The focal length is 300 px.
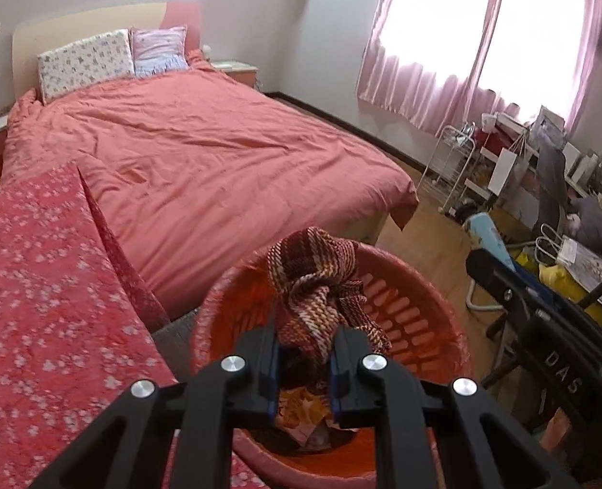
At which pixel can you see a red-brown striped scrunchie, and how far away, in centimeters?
(315, 288), 10.9 centimeters

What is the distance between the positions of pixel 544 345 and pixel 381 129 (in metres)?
2.520

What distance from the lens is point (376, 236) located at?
4.408ft

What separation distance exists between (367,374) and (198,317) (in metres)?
0.201

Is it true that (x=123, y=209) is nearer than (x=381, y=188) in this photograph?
Yes

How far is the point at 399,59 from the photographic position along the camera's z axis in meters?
1.842

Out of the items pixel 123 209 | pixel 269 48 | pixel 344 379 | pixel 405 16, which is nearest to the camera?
pixel 344 379

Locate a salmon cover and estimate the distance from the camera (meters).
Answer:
(209, 153), 0.915 meters

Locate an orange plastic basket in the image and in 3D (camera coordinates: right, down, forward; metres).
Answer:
(421,307), at (0.141, 0.075, 0.322)

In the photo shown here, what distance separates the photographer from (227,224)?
67.1 cm

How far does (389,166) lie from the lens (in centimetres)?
109.1

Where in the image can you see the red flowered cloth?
(18, 283)

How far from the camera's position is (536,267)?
1118 millimetres

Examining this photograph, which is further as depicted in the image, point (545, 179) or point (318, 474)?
point (545, 179)

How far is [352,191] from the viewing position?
0.896m

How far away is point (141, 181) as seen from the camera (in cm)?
73.7

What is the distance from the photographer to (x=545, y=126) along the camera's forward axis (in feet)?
3.868

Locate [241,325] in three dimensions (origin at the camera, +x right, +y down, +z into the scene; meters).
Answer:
(-0.071, 0.095, 0.336)

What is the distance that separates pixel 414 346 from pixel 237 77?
2294 millimetres

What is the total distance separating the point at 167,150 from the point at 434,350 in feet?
3.108

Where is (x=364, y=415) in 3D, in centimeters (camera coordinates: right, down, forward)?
(1.6, 4.3, 6.4)
